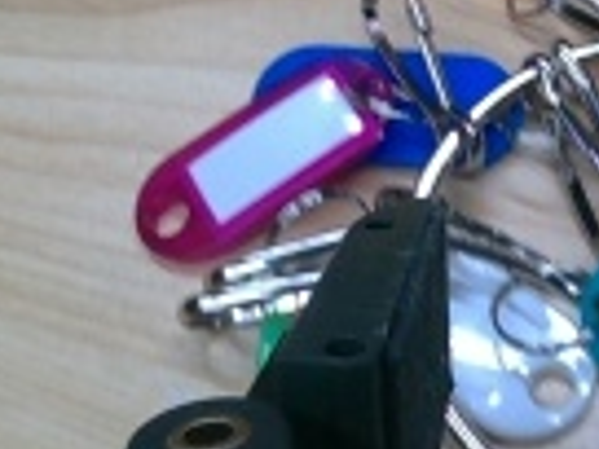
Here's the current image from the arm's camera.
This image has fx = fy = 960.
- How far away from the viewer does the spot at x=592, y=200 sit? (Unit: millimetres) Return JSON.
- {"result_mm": 155}
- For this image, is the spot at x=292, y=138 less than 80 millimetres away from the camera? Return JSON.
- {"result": false}
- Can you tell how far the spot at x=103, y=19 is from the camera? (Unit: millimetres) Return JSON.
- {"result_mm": 203}
